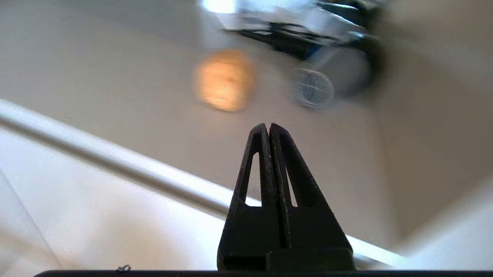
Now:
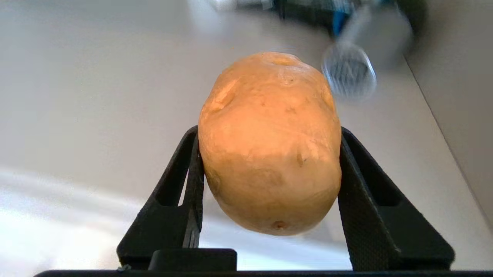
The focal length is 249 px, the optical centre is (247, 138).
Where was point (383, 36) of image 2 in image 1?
[344, 69]
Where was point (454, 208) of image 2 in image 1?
[373, 201]
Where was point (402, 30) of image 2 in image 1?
[361, 68]
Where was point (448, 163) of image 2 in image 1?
[378, 171]
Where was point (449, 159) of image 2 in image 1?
[380, 168]
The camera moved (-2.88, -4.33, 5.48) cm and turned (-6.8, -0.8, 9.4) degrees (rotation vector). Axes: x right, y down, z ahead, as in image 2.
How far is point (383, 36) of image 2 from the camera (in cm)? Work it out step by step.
Same point in image 1: (344, 69)
Lens distortion: small
Without the rotation = (344, 69) rotated by (6.8, 0.8, -9.4) degrees = (337, 19)
Disparity in x = 337 - 383 = -46 px
Pixels from centre = 337 - 247 = 90 px
Depth = (focal length * move right - pixels from centre * move ahead) / disparity = (249 * (-2.88) - 90 * 5.48) / (-46) = (-717.12 - 493.2) / (-46) = -1210.32 / (-46) = 26.3 cm
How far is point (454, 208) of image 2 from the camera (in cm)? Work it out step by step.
Same point in image 1: (373, 201)
Lens distortion: small
Without the rotation = (373, 201) rotated by (6.8, 0.8, -9.4) degrees = (381, 150)
Disparity in x = 381 - 454 = -73 px
Pixels from centre = 381 - 247 = 134 px
Depth = (focal length * move right - pixels from centre * move ahead) / disparity = (249 * (-2.88) - 134 * 5.48) / (-73) = (-717.12 - 734.32) / (-73) = -1451.44 / (-73) = 19.9 cm
